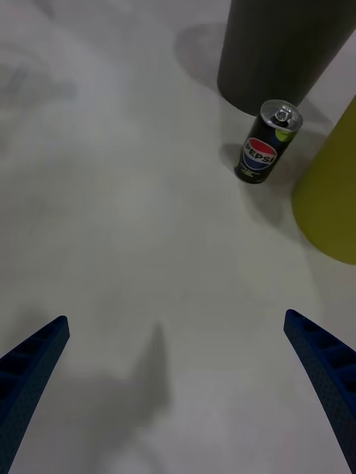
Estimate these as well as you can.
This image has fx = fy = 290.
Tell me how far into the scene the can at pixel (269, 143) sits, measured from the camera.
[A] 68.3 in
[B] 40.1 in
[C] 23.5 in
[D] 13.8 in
D
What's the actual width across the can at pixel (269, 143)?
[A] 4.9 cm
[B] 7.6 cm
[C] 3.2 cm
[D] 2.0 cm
A
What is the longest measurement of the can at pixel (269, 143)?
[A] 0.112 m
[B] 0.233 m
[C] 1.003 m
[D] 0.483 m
A
